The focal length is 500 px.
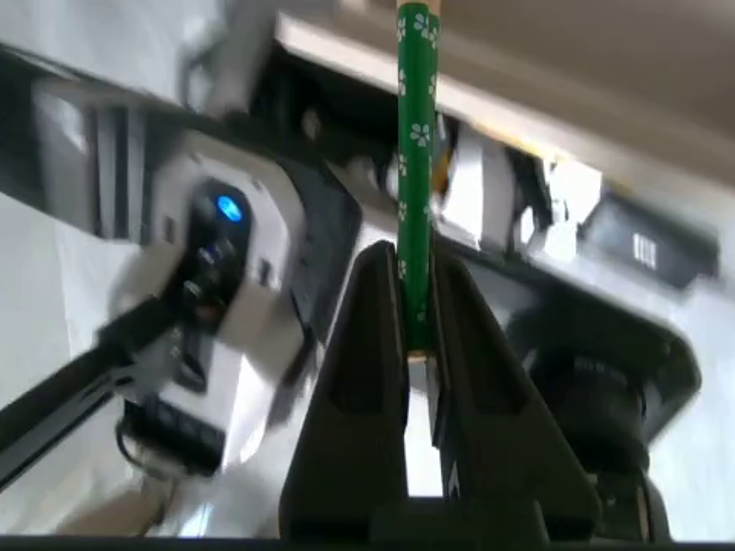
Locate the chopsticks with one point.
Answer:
[415,153]

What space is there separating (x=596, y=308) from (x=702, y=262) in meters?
0.50

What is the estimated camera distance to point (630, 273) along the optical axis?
2.647 feet

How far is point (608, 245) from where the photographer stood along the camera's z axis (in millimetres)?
785

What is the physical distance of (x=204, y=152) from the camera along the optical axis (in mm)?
431

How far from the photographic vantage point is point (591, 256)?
827 mm

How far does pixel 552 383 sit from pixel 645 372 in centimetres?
6.9

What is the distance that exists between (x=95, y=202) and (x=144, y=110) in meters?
0.10

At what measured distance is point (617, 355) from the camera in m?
0.37

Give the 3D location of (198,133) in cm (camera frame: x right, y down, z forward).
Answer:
(-14.6, -12.3, 43.1)

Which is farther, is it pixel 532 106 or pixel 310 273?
pixel 310 273

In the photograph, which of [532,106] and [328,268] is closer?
[532,106]

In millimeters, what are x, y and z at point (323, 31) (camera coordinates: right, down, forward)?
(-29, -161, 327)

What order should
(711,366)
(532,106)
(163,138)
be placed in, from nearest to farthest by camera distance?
1. (532,106)
2. (163,138)
3. (711,366)

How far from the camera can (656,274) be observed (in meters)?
0.78

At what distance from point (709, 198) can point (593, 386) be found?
14.5 cm

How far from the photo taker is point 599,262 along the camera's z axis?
0.82 meters

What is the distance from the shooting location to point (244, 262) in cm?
46.1
